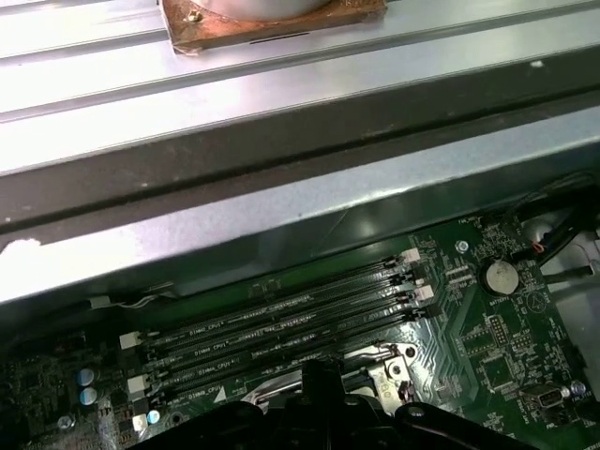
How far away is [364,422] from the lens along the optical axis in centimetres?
10.1

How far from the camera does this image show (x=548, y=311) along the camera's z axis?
0.723ft

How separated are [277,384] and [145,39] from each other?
0.242 meters

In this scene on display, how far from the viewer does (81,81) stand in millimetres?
242

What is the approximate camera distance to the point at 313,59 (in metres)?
0.267

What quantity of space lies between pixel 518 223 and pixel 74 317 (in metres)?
0.251

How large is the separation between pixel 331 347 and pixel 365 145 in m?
0.157

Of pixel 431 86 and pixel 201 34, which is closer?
pixel 431 86

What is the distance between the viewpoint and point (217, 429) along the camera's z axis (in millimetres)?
97

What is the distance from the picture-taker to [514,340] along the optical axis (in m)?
0.214

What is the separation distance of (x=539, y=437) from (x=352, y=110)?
0.230 m

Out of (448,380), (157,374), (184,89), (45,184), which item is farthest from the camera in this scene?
(184,89)

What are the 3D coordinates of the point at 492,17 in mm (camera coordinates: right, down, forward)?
(154, -169, 292)

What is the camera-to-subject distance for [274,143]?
6.1 cm

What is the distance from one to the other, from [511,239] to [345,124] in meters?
0.208

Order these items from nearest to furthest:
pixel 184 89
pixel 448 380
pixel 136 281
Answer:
pixel 136 281
pixel 448 380
pixel 184 89

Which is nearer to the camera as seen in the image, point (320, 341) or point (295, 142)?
point (295, 142)

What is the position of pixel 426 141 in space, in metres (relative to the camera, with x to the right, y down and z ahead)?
(0.023, -0.016, 0.066)

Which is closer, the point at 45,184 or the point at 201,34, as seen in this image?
the point at 45,184

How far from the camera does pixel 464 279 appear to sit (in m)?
0.219

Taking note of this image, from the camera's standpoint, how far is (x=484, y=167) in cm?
6.6

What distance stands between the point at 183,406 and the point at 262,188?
168 mm

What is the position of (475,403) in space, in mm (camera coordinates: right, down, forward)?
(98, 96, 203)
